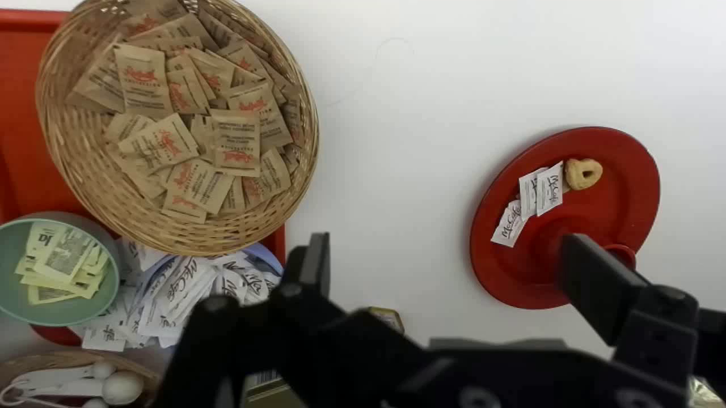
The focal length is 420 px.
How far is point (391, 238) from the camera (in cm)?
52.4
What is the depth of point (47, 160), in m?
0.415
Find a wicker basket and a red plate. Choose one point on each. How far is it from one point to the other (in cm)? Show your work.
Wicker basket: pixel (306, 170), depth ≈ 39.1 cm
Red plate: pixel (629, 170), depth ≈ 52.4 cm
Difference in the image plane ≈ 38.9 cm
Depth difference = 52.4 - 39.1 = 13.3 cm
Distance = √(difference in the image plane² + depth difference²) = √(38.9² + 13.3²) = 41.1 cm
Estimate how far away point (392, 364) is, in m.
0.083
